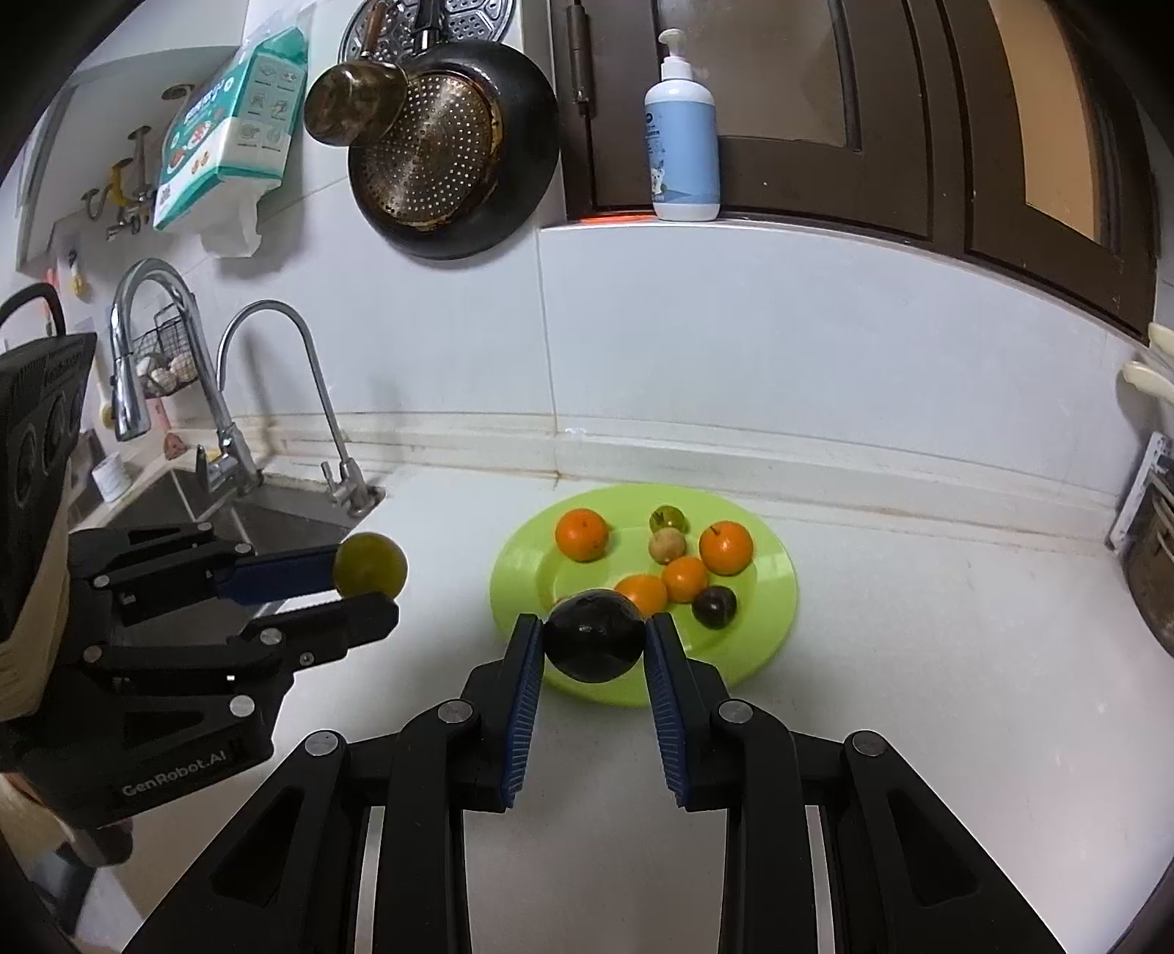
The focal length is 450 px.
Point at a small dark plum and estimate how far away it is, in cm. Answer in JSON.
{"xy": [716, 605], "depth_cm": 27.5}
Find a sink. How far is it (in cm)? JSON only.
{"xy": [279, 514], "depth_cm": 48.0}
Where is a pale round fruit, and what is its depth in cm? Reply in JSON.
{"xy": [666, 545], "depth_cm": 32.8}
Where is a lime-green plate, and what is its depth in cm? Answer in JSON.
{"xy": [771, 586], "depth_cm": 29.7}
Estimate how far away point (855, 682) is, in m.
0.240
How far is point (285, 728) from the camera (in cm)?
22.8
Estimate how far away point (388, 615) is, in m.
0.138
